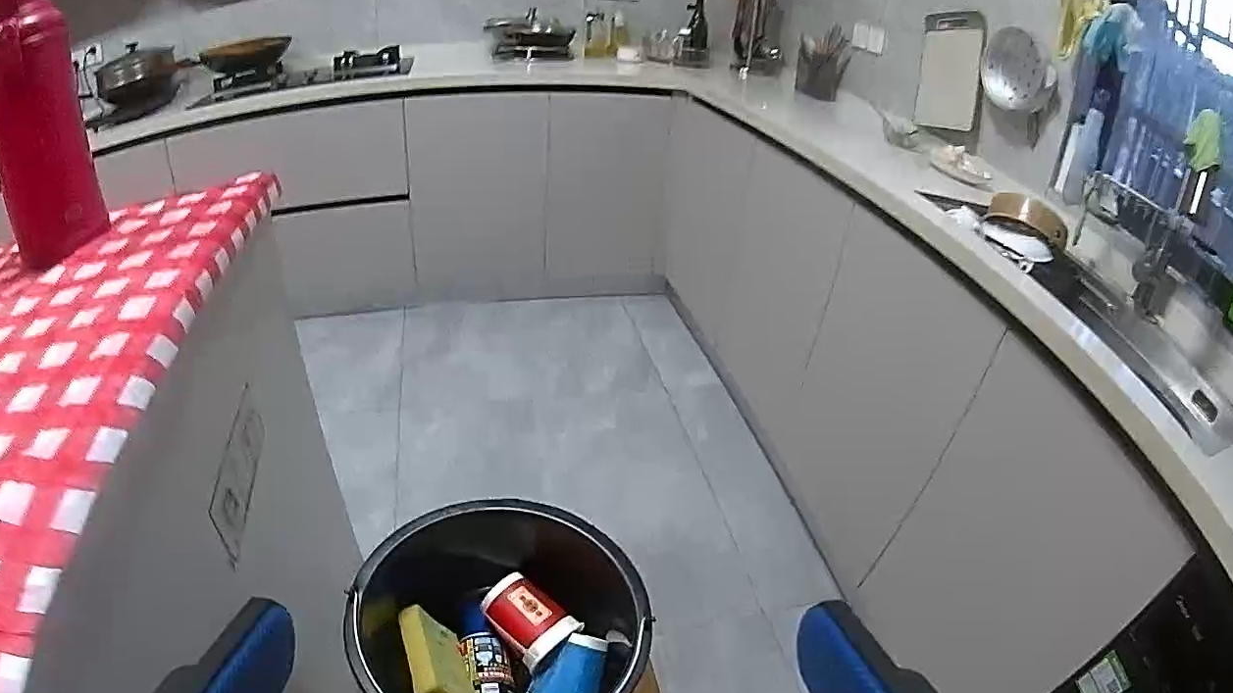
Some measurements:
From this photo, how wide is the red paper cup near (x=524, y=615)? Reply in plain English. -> The red paper cup near (x=524, y=615) measures 7.9 cm across.
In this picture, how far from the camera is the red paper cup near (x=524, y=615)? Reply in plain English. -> The camera sees the red paper cup near (x=524, y=615) at a depth of 52.2 cm.
